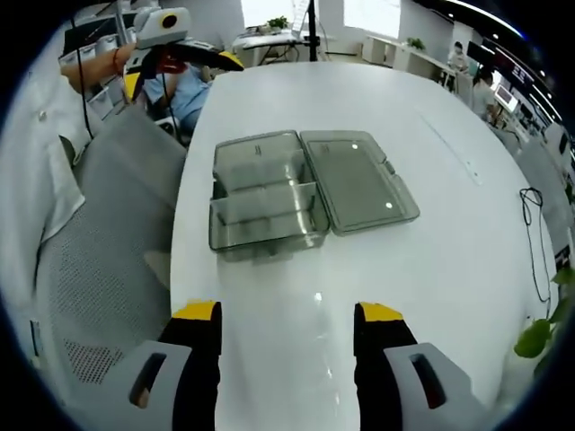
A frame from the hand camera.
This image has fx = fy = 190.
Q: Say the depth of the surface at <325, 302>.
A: It's 7.0 in away.
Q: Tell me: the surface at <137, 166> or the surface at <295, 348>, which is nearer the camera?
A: The surface at <295, 348> is nearer.
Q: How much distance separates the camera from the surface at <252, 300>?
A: Looks like 7.2 in.
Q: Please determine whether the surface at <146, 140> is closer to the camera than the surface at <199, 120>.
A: Yes
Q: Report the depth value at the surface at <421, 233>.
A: The surface at <421, 233> sits about 8.2 in away.
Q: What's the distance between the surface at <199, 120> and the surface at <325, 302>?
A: That's roughly 17.7 in.
